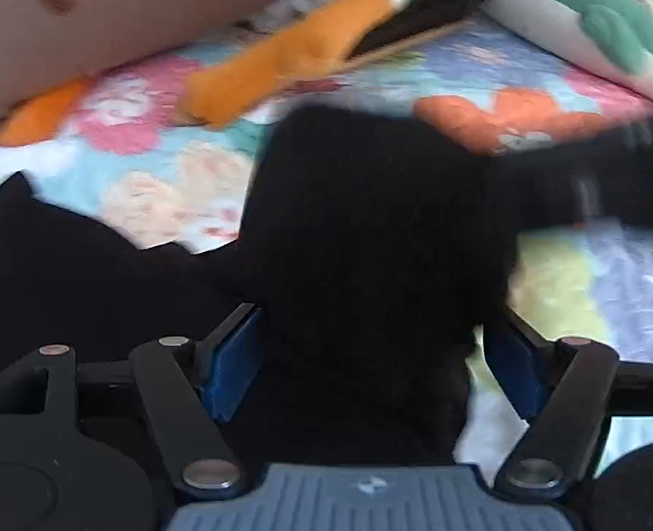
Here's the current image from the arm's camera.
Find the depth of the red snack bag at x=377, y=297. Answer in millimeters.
No red snack bag visible.
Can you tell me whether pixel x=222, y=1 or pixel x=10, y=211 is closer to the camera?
pixel x=10, y=211
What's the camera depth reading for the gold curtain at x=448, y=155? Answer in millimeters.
Not found.
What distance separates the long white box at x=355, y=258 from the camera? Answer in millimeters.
Long white box not visible.
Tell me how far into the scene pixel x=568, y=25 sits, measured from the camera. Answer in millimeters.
439
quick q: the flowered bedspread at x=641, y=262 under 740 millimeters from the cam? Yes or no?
Yes.
